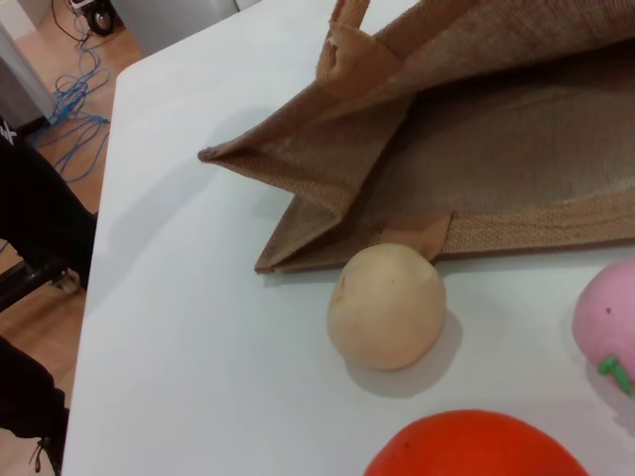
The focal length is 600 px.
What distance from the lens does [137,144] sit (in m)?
0.59

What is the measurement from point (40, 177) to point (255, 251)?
78.1 centimetres

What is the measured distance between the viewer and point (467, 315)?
295 mm

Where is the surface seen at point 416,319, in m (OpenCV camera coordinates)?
(0.039, 0.035, 0.258)

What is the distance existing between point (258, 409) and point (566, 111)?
0.24 meters

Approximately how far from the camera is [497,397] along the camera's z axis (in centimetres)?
25.7

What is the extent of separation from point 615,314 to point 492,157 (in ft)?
0.54

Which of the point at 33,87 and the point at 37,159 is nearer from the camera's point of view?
the point at 37,159

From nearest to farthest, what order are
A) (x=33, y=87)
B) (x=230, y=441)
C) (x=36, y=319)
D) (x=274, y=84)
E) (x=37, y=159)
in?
(x=230, y=441), (x=274, y=84), (x=37, y=159), (x=36, y=319), (x=33, y=87)

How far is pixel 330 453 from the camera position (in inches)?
10.53

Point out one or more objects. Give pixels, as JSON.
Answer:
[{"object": "orange", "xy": [478, 448]}]

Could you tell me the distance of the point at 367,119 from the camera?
14.42 inches

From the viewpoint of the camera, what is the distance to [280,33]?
677mm

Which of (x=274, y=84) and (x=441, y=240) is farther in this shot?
(x=274, y=84)

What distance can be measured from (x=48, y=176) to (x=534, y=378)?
3.256ft

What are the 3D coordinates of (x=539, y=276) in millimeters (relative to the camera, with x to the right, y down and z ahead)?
(106, 18, 297)

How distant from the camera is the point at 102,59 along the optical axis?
301.1cm

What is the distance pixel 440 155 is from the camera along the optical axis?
0.37m
